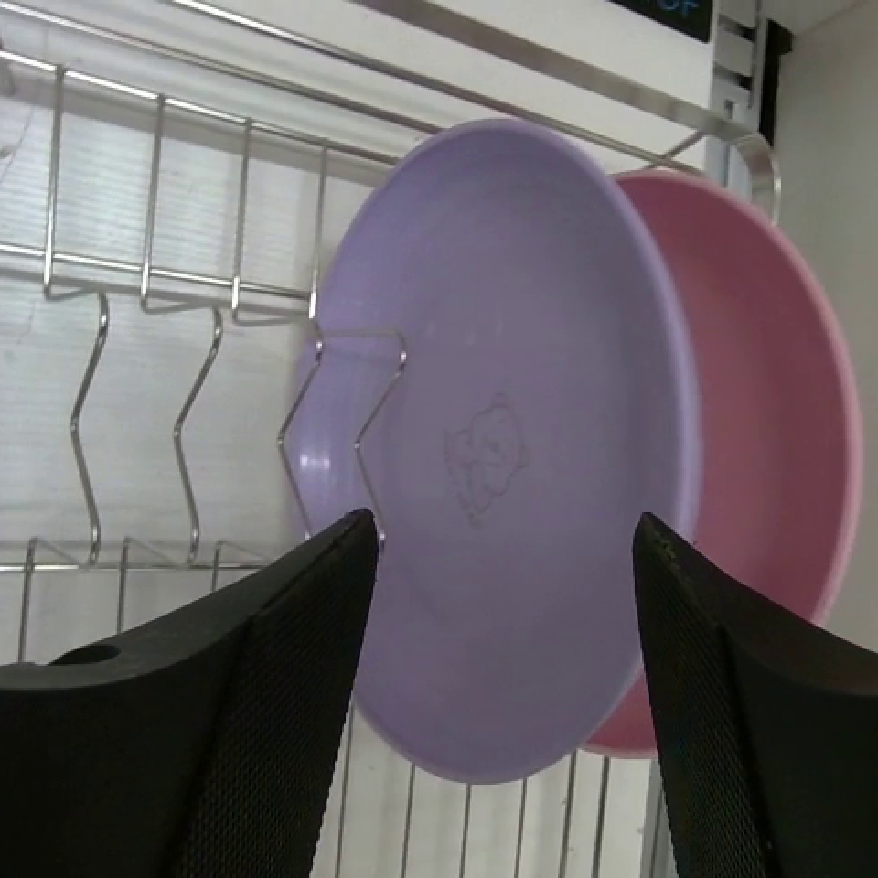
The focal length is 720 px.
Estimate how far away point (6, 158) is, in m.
0.250
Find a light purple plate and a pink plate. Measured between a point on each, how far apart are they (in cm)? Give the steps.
Light purple plate: pixel (538, 421), depth ~ 22.0 cm
Pink plate: pixel (781, 421), depth ~ 20.7 cm
Gap in the image plane ~ 7.0 cm
Depth gap = 22.0 - 20.7 = 1.3 cm
Total distance = sqrt(gap in the image plane**2 + depth gap**2) = sqrt(7.0**2 + 1.3**2) = 7.1 cm
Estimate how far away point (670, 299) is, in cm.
15.9
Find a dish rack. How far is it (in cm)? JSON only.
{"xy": [143, 224], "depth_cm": 27.2}
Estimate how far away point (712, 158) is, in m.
0.411
